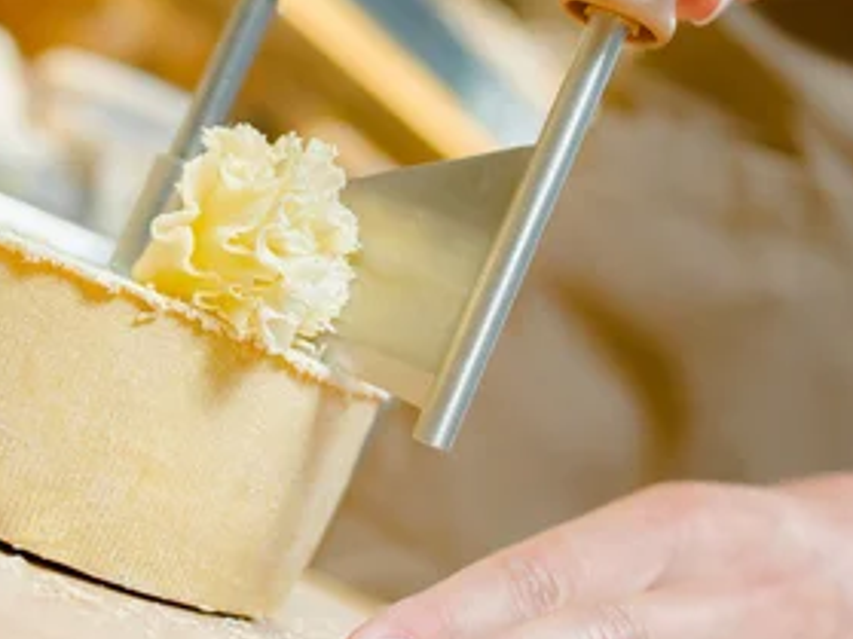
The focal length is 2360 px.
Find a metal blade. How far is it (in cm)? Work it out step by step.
Pixel: (420, 264)
Edges: (371, 380), (466, 160)
Apparent size = √((466 − 371)² + (380 − 160)²) = 240 px
Physical size ≈ 4.9 cm
Distance = focal length × physical size / apparent size = 2360 × 4.9 / 240 = 48.2 cm
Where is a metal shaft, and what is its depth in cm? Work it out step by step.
Pixel: (521, 230)
Edges: (429, 444), (612, 16)
Apparent size = √((612 − 429)² + (444 − 16)²) = 465 px
Physical size ≈ 9.0 cm
Distance = focal length × physical size / apparent size = 2360 × 9.0 / 465 = 45.7 cm
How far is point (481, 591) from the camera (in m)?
0.460
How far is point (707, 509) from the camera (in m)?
0.501
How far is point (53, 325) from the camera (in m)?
0.463
